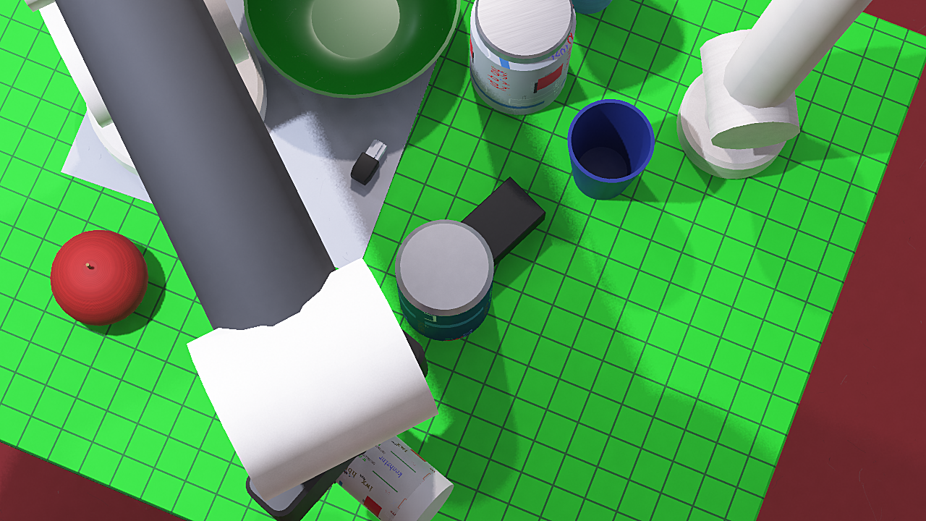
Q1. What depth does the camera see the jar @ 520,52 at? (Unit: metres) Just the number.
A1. 1.29

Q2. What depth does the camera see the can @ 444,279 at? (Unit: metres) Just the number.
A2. 1.27

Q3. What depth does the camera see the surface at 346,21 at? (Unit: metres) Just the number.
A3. 1.43

